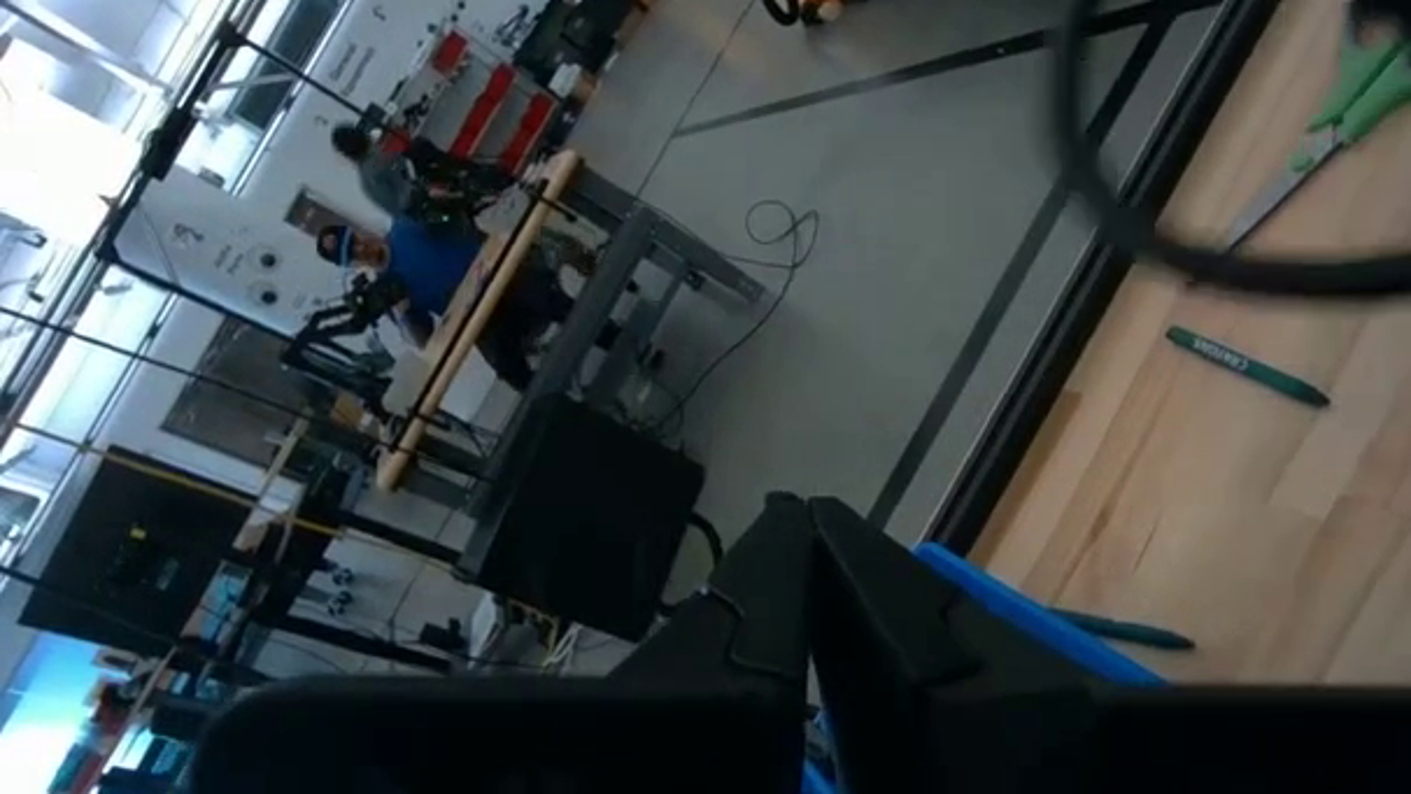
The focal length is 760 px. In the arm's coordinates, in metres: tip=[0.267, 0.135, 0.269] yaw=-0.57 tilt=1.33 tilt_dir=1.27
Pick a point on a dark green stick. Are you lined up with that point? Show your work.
Dark green stick: pixel (1246, 369)
Going straight down, the gripper lands: below the picture
Error right in the picture ≈ 0.055 m
Error up in the picture ≈ 0.214 m
Picture right, in the arm's axes = (cos(yaw), sin(yaw)) = (cos(-0.57), sin(-0.57)) = (0.842, -0.540)
Picture up, in the arm's axes = (-sin(yaw), cos(yaw)) = (0.540, 0.842)
Move = error right * picture right + error up * picture up = 0.055 * (0.842, -0.540) + 0.214 * (0.540, 0.842) = (0.162, 0.150) m
Target = tip + move = (0.267, 0.135) + (0.162, 0.150) = (0.429, 0.285) m
Length of the move = sqrt(0.162^2 + 0.150^2) = 0.221 m
Lined up (within 0.02 m)? 0.221 >= 0.02, so no
